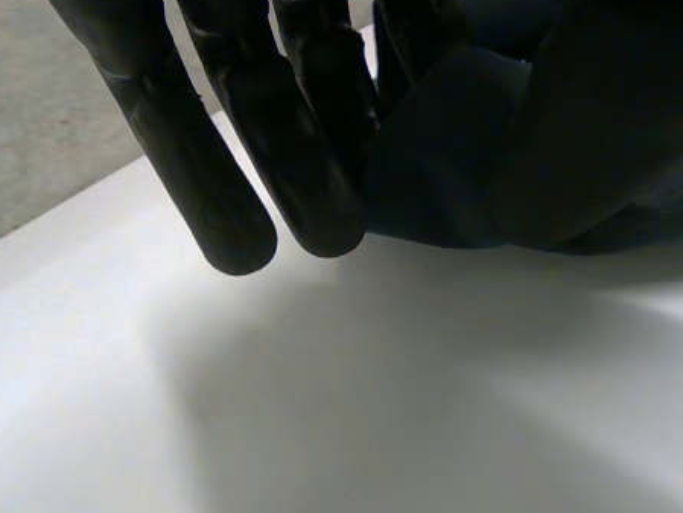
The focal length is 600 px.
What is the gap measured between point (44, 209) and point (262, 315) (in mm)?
306

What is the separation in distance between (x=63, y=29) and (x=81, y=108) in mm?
57

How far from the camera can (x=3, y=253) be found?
424 mm

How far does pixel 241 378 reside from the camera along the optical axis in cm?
22.9

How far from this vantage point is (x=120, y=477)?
0.213 meters

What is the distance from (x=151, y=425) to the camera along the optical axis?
0.226 m

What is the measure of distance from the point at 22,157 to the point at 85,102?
0.062 meters

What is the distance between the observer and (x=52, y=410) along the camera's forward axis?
0.258 metres

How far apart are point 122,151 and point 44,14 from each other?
4.29 inches

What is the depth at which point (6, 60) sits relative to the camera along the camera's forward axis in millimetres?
448

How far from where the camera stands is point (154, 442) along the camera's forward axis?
0.220 m

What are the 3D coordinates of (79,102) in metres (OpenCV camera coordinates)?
(-0.199, -0.118, 0.476)

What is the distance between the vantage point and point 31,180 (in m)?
0.472

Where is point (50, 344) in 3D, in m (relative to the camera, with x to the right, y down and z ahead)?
(-0.139, 0.043, 0.298)

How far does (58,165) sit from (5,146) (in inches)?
1.43

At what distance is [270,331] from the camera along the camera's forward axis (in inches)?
9.60

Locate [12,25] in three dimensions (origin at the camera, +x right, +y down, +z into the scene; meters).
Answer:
(-0.233, -0.165, 0.445)
